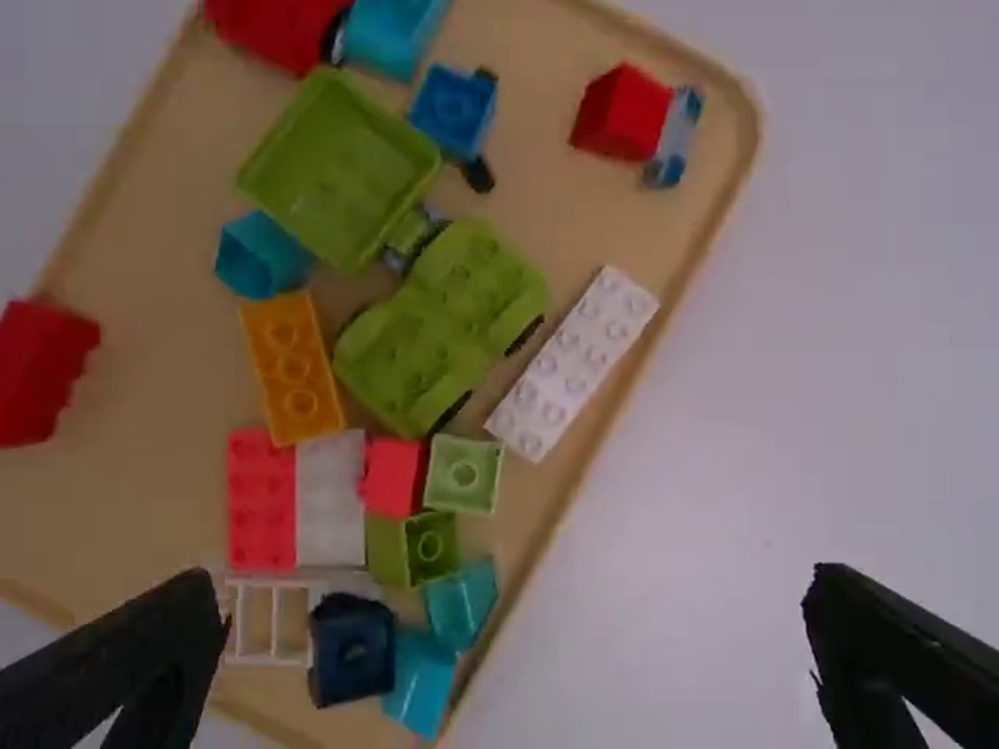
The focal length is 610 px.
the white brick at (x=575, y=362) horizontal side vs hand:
right
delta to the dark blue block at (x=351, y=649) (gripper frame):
6.5cm left, 13.2cm down and 10.1cm forward
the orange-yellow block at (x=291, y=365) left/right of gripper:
left
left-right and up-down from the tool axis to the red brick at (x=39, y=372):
20.9cm left and 4.1cm down
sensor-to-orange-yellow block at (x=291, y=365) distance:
27.0cm
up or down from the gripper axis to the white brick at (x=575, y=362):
down
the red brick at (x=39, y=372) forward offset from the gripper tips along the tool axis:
17.1cm
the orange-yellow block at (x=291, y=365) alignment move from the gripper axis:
9.9cm left and 4.1cm down
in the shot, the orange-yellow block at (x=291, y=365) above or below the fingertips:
above
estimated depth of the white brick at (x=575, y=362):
28.5cm
